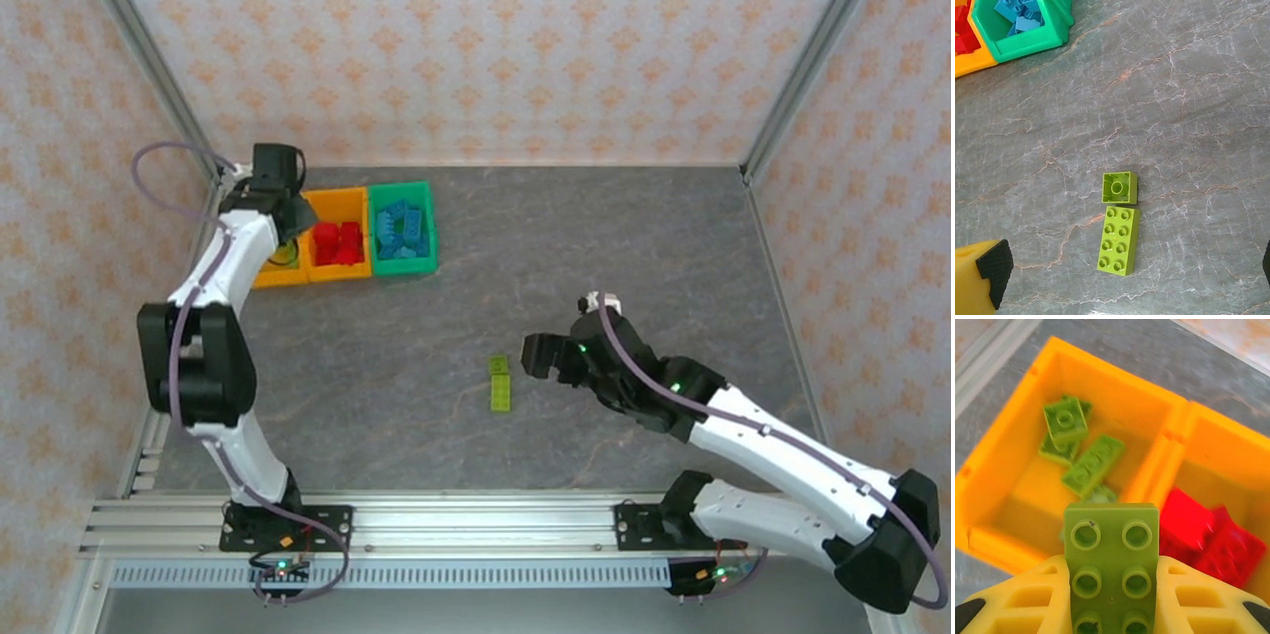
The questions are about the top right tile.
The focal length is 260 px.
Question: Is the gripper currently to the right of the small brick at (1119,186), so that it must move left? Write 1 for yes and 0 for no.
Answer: 1

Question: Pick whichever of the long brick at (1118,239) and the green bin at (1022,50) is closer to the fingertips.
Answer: long brick

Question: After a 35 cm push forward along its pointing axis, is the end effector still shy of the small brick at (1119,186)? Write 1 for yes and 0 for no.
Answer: 0

